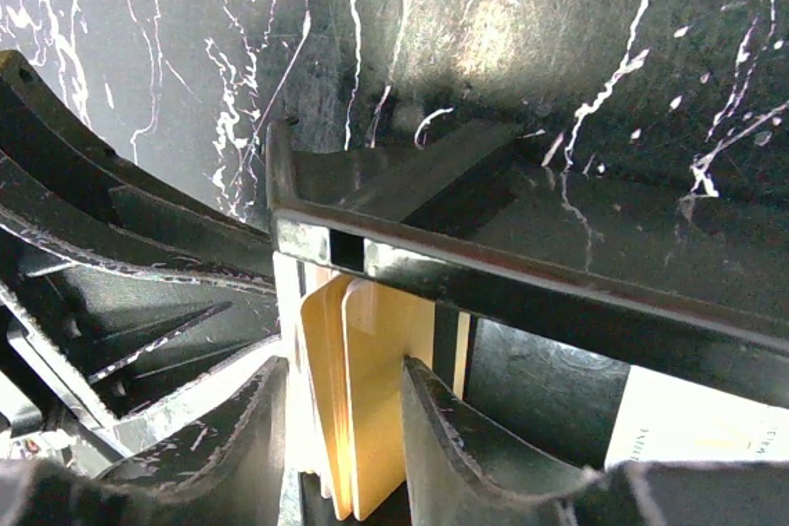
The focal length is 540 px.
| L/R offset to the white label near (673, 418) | 9.4 cm right |
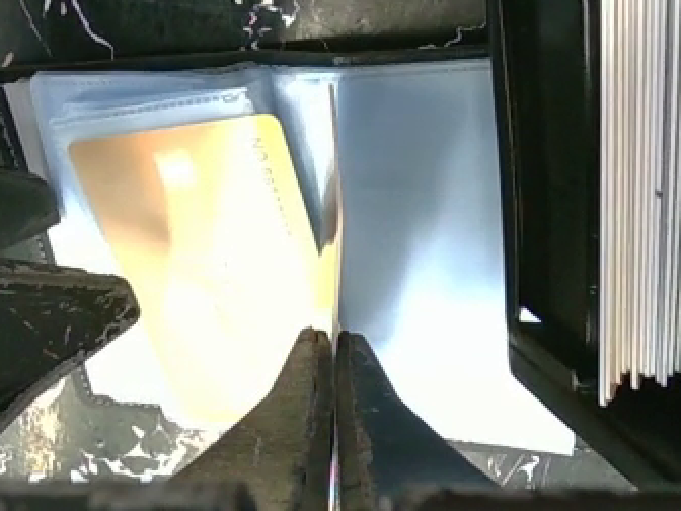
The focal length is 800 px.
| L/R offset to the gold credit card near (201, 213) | 3.2 cm left |
